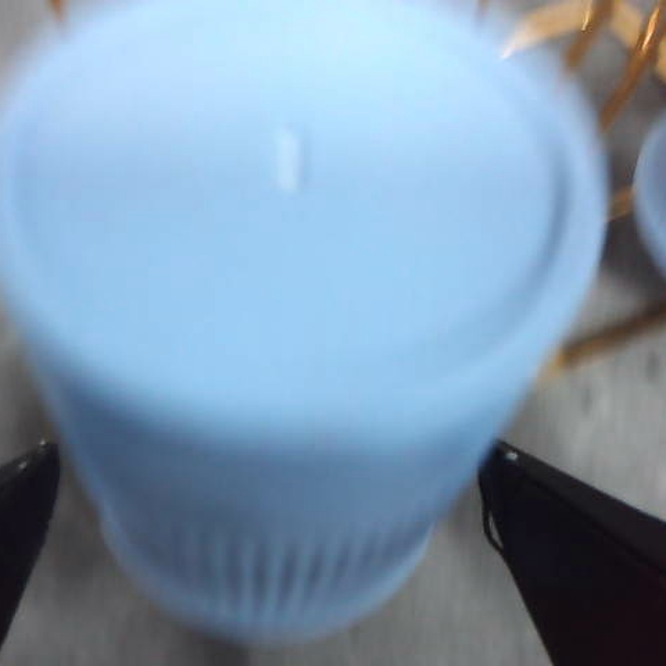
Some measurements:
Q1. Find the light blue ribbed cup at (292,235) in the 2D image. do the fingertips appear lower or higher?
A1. lower

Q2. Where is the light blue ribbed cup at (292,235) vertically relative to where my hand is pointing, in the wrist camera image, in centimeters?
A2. up: 5.9 centimeters

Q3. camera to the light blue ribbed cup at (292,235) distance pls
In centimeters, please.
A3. 6.2 centimeters

